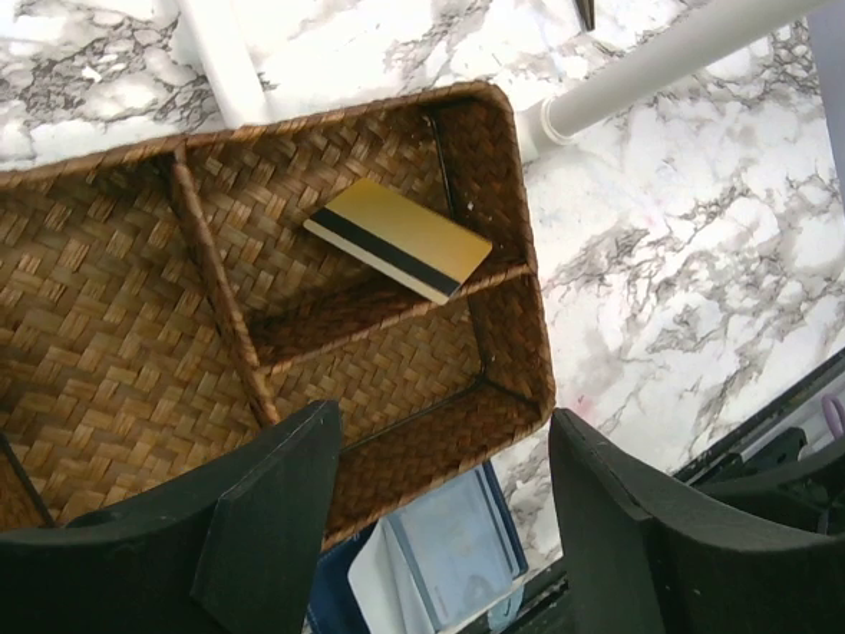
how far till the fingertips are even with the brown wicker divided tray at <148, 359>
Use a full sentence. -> To be level with the brown wicker divided tray at <148, 359>, the gripper must still advance 0.095 m.
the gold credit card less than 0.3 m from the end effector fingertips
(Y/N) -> Y
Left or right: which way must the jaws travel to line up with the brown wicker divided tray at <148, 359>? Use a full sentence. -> Measured against the claw, the brown wicker divided tray at <148, 359> lies left.
